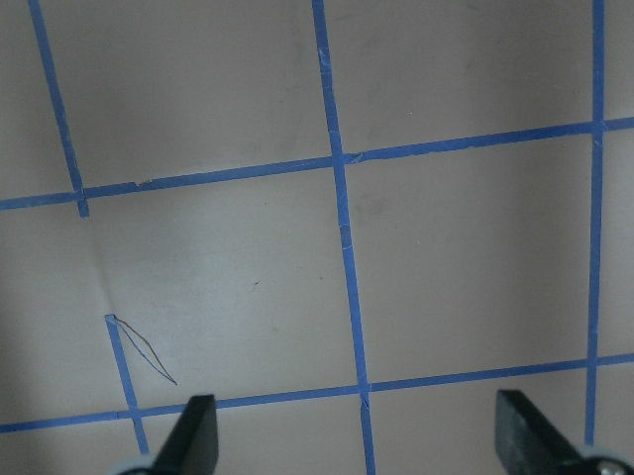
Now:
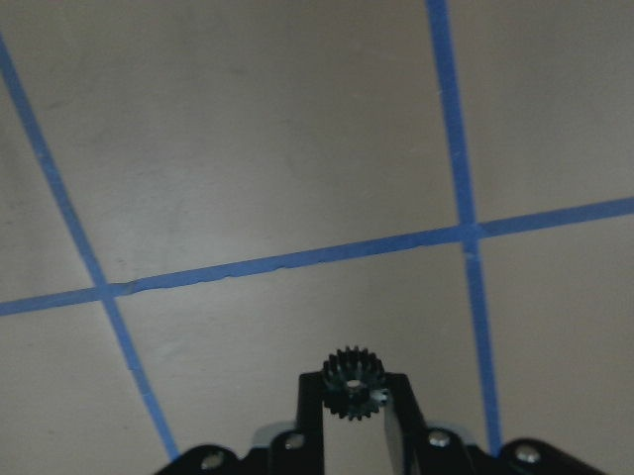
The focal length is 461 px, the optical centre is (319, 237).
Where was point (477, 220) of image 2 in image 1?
[603, 120]
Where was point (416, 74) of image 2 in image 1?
[577, 21]
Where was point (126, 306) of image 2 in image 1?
[350, 173]
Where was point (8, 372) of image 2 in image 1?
[237, 229]
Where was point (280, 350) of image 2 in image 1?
[457, 213]
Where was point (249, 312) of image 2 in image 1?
[440, 181]
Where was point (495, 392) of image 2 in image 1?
[600, 250]
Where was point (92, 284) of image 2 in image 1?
[329, 155]
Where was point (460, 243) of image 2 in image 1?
[590, 136]
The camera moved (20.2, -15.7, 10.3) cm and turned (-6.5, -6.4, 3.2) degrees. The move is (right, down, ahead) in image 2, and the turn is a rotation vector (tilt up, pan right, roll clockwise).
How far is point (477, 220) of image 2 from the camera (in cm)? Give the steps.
Match in image 1: (603, 120)
Lens distortion: small
Without the rotation = (603, 120) rotated by (6.5, 6.4, -3.2) degrees = (684, 31)
Disparity in x = 684 - 477 = 207 px
Pixels from centre = 684 - 319 = 365 px
Depth = (focal length × move right - pixels from centre × move ahead) / disparity = (461 × 20.2 - 365 × 10.3) / 207 = (9312.2 - 3759.5) / 207 = 5552.7 / 207 = 26.8 cm
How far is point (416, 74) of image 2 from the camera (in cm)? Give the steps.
Match in image 1: (577, 21)
Lens distortion: small
Without the rotation = (577, 21) rotated by (6.5, 6.4, -3.2) degrees = (654, -85)
Disparity in x = 654 - 416 = 238 px
Pixels from centre = 654 - 319 = 335 px
Depth = (focal length × move right - pixels from centre × move ahead) / disparity = (461 × 20.2 - 335 × 10.3) / 238 = (9312.2 - 3450.5) / 238 = 5861.7 / 238 = 24.6 cm
